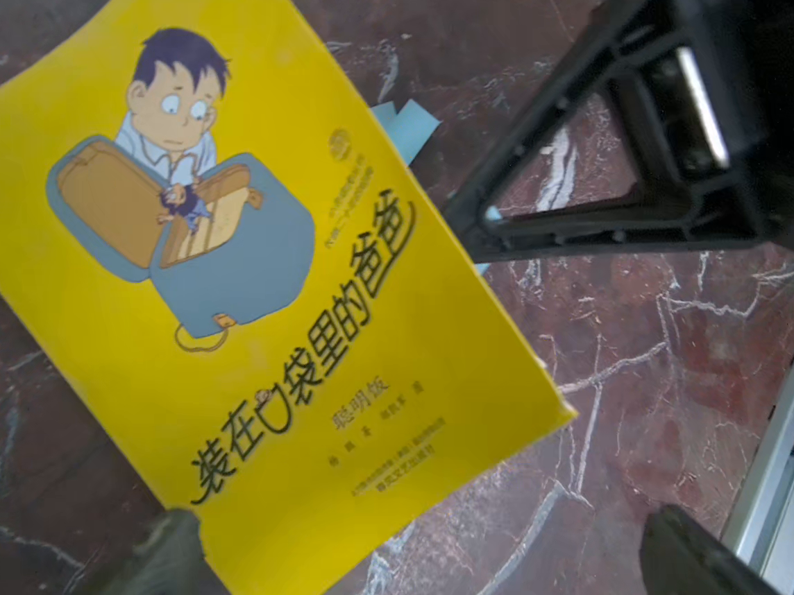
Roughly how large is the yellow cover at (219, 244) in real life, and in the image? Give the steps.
Actual span: about 21.1 cm
Opposite edges: (65, 42), (422, 511)
Span in the image = sqrt((422 - 65)^2 + (511 - 42)^2) = 589 px
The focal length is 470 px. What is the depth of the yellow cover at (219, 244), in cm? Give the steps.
Distance = focal length * actual span / span in the image = 470 * 21.1 / 589 = 16.8 cm
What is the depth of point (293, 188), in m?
0.156
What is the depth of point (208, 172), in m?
0.168
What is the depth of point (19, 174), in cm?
17.6
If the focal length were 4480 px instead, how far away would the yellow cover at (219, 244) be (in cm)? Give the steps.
Distance = focal length * actual span / span in the image = 4480 * 21.1 / 589 = 160.5 cm
